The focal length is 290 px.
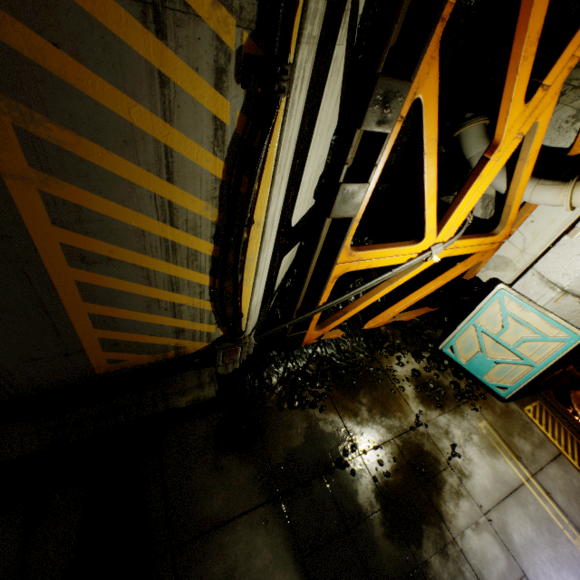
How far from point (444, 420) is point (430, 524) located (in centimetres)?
189

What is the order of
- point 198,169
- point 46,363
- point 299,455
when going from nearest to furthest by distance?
point 198,169, point 46,363, point 299,455

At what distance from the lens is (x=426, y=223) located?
15.4 ft

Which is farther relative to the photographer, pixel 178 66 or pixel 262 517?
pixel 262 517

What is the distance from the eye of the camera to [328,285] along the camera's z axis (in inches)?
190

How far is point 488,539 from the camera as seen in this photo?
446cm

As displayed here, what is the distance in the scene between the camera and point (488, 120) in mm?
5684

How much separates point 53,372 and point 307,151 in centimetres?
426

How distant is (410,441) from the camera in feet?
17.4

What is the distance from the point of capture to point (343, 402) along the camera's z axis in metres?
5.55

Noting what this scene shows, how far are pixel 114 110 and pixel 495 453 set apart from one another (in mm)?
7557

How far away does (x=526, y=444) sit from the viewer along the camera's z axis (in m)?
5.77

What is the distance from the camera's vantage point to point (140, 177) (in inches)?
96.4

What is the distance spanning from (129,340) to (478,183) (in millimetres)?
5602

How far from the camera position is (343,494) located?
446cm

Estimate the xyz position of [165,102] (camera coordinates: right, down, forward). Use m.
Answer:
(-0.93, -1.39, 2.16)

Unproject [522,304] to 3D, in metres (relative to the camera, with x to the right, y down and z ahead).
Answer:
(4.55, 0.29, 5.68)

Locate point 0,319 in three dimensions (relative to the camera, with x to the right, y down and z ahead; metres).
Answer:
(-2.84, 0.29, 2.85)

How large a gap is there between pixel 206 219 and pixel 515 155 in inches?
266

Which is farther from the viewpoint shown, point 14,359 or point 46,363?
point 46,363

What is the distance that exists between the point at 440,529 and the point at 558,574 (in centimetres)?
183

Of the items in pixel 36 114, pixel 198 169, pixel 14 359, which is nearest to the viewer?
pixel 36 114
